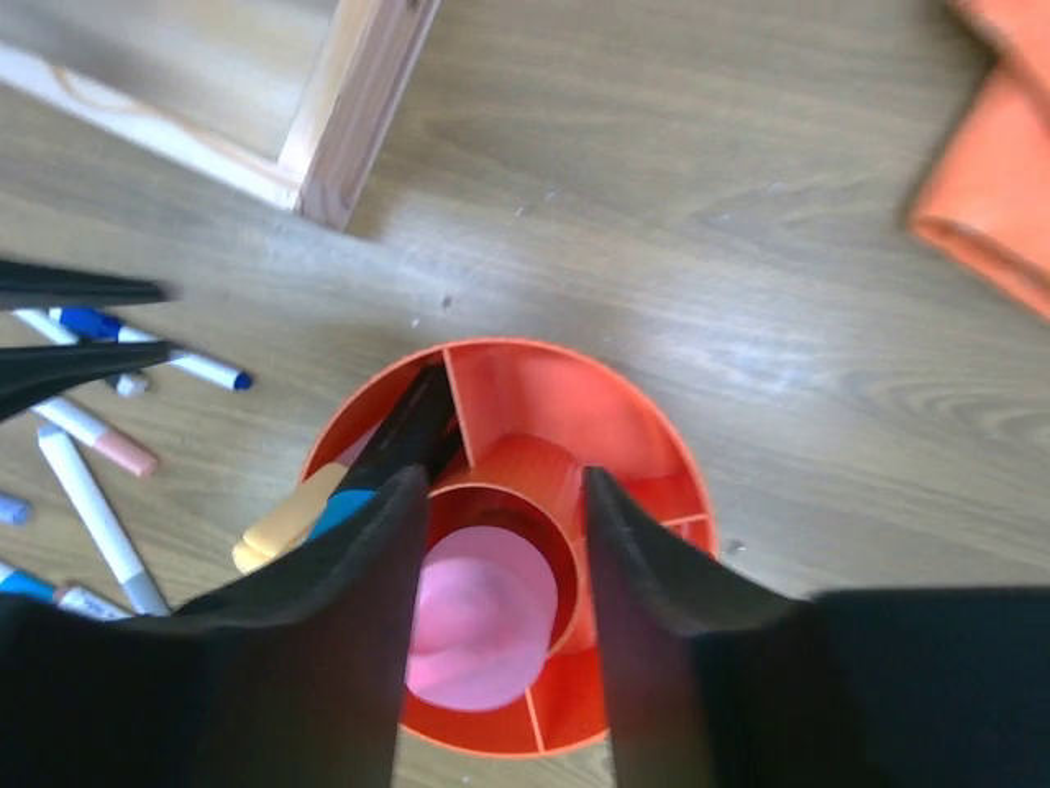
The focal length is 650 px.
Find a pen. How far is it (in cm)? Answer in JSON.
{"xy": [92, 324], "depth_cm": 32.7}
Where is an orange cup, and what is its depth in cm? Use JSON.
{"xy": [545, 414], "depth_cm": 28.3}
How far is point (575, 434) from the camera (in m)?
0.284
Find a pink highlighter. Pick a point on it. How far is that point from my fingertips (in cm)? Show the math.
Where the fingertips would meet: at (503, 482), depth ≈ 14.9 cm
Pink highlighter: at (486, 600), depth ≈ 15.9 cm
Forward = object depth - fingertip depth = 15.9 - 14.9 = 1.0 cm
Right of the fingertips ≈ -0.5 cm
Down from the fingertips ≈ 3.0 cm
Straight-line distance = √(forward² + right² + down²) = √(1.0² + (-0.5)² + 3.0²) = 3.2 cm
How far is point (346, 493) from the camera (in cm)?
19.8
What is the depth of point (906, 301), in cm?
28.6
